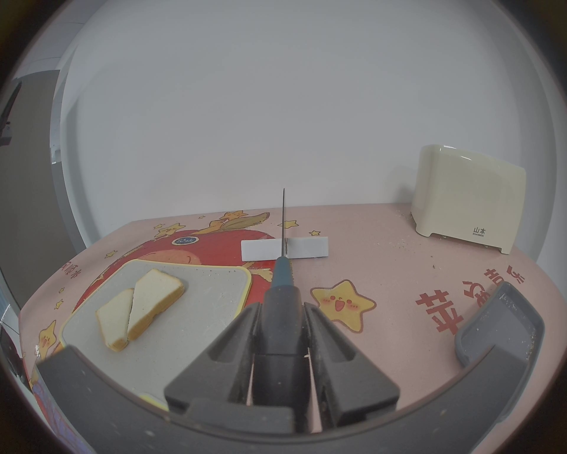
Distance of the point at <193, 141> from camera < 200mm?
no
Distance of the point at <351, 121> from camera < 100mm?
no
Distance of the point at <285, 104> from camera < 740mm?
yes
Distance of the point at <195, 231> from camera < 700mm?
yes
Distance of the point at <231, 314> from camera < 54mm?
no
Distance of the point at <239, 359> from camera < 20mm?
no
